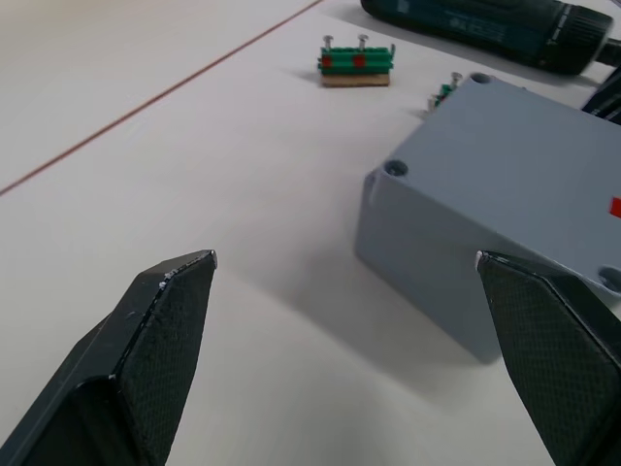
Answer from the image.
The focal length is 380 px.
Prompt: From this vantage point, how far off is pixel x=481, y=249?
Response: 11.1 cm

Prompt: Find the real distance, not the image one, between pixel x=154, y=315 and pixel x=598, y=289.
Response: 10.2 cm

Prompt: How far does the camera sit from pixel x=598, y=289?
Response: 9.4 cm

Prompt: What's the camera depth reading for pixel x=154, y=315?
Response: 6.6 cm

Prompt: Depth check: which is nearer the camera, pixel x=582, y=81 or pixel x=105, y=330?
Response: Pixel x=105, y=330

Prompt: Which one is more distant from the lens: pixel x=422, y=441 or pixel x=583, y=23?
Response: Pixel x=583, y=23

Prompt: how far away is pixel x=105, y=330 from pixel x=422, y=441
Response: 10.8 cm

Prompt: For the log: distance between pixel x=582, y=81 and pixel x=583, y=23?
Response: 3.9 cm

